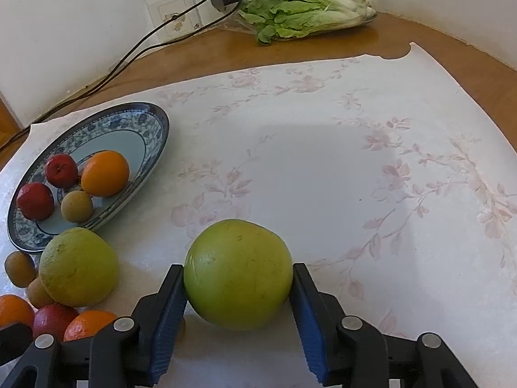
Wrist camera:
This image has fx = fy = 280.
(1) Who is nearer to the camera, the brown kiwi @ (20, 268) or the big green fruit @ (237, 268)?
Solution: the big green fruit
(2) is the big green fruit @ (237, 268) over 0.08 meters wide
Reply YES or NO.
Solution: NO
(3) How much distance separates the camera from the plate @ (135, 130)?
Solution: 24 centimeters
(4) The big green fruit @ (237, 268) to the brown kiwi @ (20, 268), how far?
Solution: 16 centimeters
